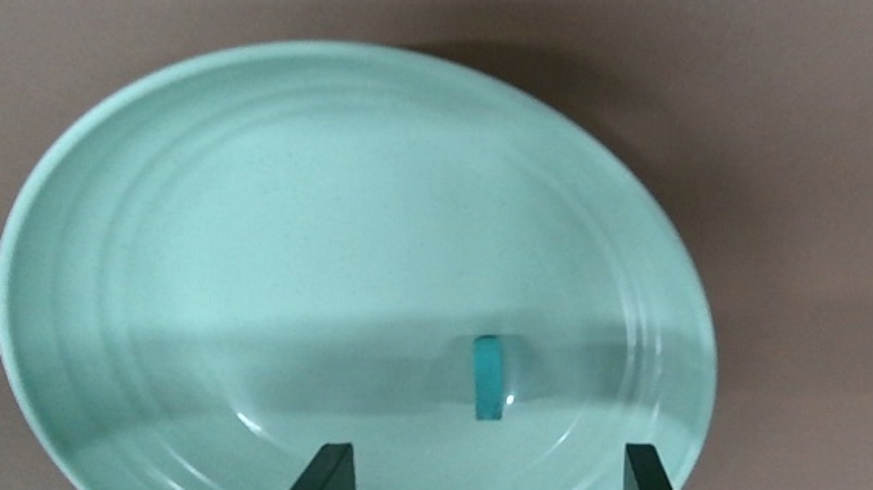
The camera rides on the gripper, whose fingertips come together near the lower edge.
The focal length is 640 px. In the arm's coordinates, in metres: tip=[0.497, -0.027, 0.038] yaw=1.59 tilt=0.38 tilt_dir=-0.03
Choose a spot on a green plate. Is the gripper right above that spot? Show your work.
Green plate: pixel (247, 242)
Going straight down, the gripper lands at: (495, 390)
Error right in the picture ~ -0.070 m
Error up in the picture ~ 0.046 m
Picture right, in the arm's axes = (cos(yaw), sin(yaw)) = (cos(1.59), sin(1.59)) = (-0.019, 1.000)
Picture up, in the arm's axes = (-sin(yaw), cos(yaw)) = (-1.000, -0.019)
Move = error right * picture right + error up * picture up = -0.070 * (-0.019, 1.000) + 0.046 * (-1.000, -0.019) = (-0.045, -0.071) m
New position = tip + move = (0.497, -0.027) + (-0.045, -0.071) = (0.452, -0.098) m
Distance to move = sqrt((-0.045)**2 + (-0.071)**2) = 0.084 m
Lined up (within 0.02 m)? 0.084 >= 0.02, so no
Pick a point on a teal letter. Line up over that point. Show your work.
Teal letter: pixel (492, 376)
Going straight down, the gripper lands at: (495, 390)
Error right in the picture ~ -0.001 m
Error up in the picture ~ 0.004 m
Picture right, in the arm's axes = (cos(yaw), sin(yaw)) = (cos(1.59), sin(1.59)) = (-0.019, 1.000)
Picture up, in the arm's axes = (-sin(yaw), cos(yaw)) = (-1.000, -0.019)
Move = error right * picture right + error up * picture up = -0.001 * (-0.019, 1.000) + 0.004 * (-1.000, -0.019) = (-0.004, -0.001) m
New position = tip + move = (0.497, -0.027) + (-0.004, -0.001) = (0.493, -0.028) m
Distance to move = sqrt((-0.004)**2 + (-0.001)**2) = 0.004 m
Already lined up (within 0.02 m)? 0.004 < 0.02, so yes
